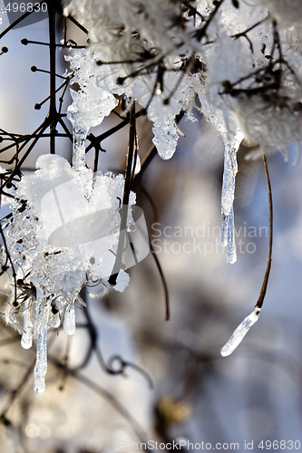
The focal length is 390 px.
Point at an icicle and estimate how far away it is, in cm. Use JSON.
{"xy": [229, 196], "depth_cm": 14.6}
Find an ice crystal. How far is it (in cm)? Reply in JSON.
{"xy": [239, 333], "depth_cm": 12.7}
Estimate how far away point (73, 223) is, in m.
0.139
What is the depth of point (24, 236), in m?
0.141
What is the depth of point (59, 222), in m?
0.137
